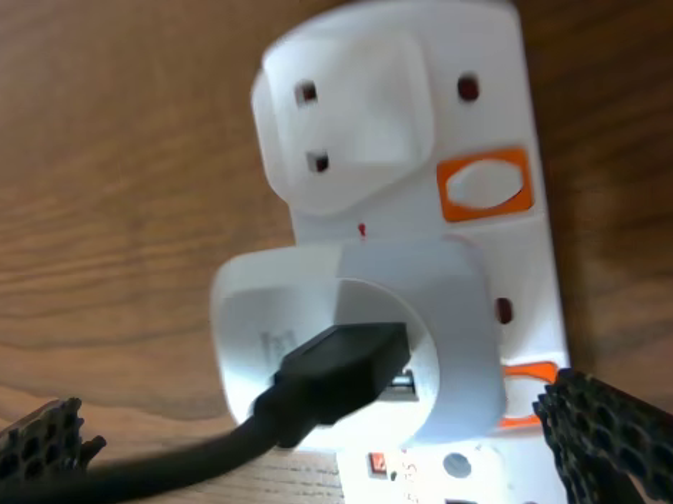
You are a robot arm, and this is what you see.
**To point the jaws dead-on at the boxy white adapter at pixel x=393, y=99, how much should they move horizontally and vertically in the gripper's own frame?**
24mm to the right, then 59mm up

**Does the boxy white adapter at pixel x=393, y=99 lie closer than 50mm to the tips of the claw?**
nope

